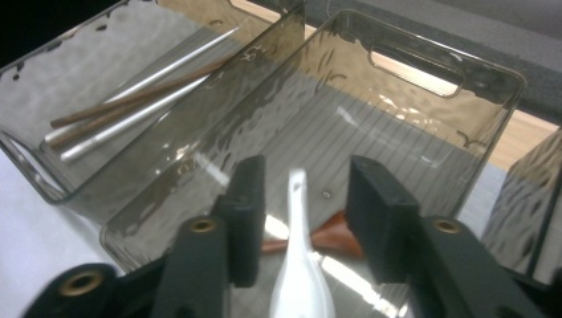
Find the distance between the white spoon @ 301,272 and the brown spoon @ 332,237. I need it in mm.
Roughly 34 mm.
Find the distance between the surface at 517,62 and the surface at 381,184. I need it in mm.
Roughly 1563 mm.
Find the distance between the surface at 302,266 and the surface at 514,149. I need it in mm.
Roughly 227 mm.
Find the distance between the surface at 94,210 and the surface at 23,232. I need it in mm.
Roughly 109 mm.
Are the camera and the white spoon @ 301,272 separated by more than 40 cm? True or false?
False.
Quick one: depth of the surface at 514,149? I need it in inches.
Roughly 10.5 in.
